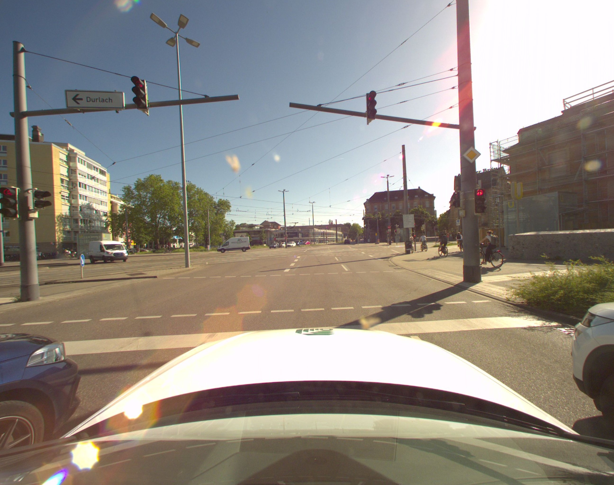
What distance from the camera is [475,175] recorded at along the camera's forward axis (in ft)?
25.8

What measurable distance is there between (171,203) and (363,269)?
2255 inches

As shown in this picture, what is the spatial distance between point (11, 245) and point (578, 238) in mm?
77395

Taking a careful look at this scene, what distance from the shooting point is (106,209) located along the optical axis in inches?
2414

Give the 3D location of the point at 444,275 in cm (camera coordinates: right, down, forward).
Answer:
(548, 139, 942)

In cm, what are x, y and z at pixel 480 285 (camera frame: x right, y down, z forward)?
(533, 139, 725)

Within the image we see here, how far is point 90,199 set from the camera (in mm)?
54278

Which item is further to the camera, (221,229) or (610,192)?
(221,229)

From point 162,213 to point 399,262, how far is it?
6767 cm

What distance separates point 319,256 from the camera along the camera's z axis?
21.8 m

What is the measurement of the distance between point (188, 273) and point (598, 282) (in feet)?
47.7

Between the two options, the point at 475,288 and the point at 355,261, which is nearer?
the point at 475,288

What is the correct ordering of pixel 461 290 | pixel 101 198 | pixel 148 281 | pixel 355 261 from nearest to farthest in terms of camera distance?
pixel 461 290 → pixel 148 281 → pixel 355 261 → pixel 101 198

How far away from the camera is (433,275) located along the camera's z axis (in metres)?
9.71

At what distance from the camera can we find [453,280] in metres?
8.40

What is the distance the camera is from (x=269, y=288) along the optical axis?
7.66 meters

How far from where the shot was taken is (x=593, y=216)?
21255 millimetres

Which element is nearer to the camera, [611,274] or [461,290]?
[611,274]

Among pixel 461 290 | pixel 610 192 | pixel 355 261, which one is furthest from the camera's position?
pixel 610 192

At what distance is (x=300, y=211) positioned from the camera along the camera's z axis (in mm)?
30444

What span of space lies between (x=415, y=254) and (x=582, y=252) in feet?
34.7

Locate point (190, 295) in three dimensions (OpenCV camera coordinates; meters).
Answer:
(-3.63, 1.61, 6.88)

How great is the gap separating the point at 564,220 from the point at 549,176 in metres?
10.3
